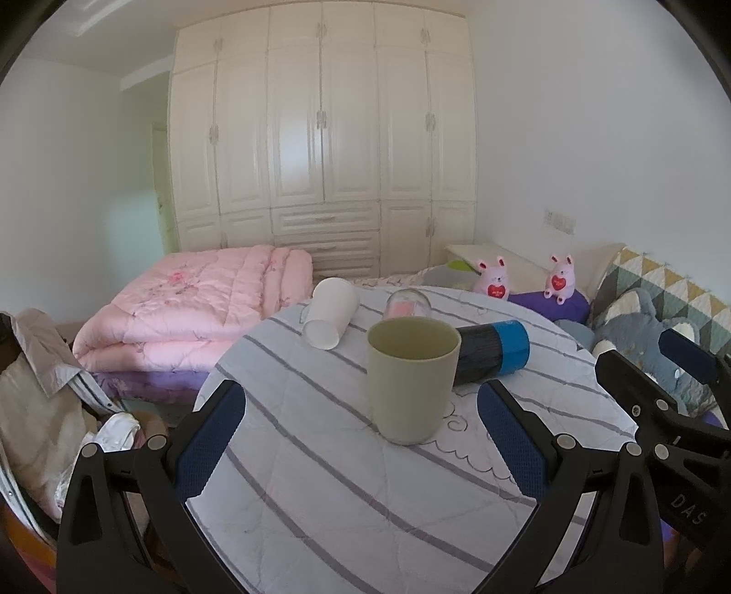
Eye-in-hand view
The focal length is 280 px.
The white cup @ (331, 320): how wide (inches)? ~2.5in
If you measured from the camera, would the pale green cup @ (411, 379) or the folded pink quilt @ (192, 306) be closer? the pale green cup
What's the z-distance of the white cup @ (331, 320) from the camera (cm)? ~36.3cm
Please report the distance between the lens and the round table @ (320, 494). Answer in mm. ~187mm
